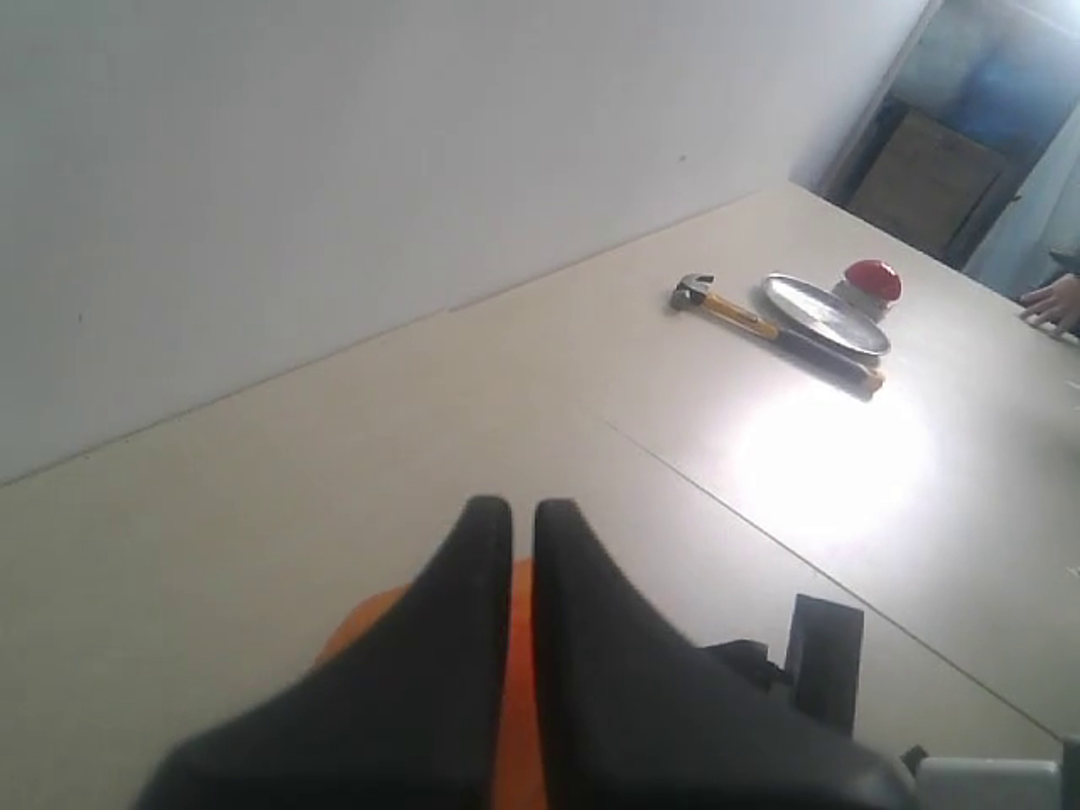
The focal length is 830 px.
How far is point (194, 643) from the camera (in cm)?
41.7
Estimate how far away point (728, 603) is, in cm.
57.8
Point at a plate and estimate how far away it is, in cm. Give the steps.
Pixel: (804, 302)
Edge pixels: (765, 282), (888, 349)
Apparent size = √((888 − 765)² + (349 − 282)²) = 140 px
Actual size ≈ 17.5 cm
Depth = focal length × actual size ÷ apparent size = 830 × 17.5 ÷ 140 = 103.8 cm
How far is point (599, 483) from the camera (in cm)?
63.9
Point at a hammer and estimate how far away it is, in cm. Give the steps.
Pixel: (692, 294)
Edge pixels: (677, 285), (884, 377)
Apparent size = √((884 − 677)² + (377 − 285)²) = 227 px
Actual size ≈ 26.4 cm
Depth = focal length × actual size ÷ apparent size = 830 × 26.4 ÷ 227 = 96.5 cm
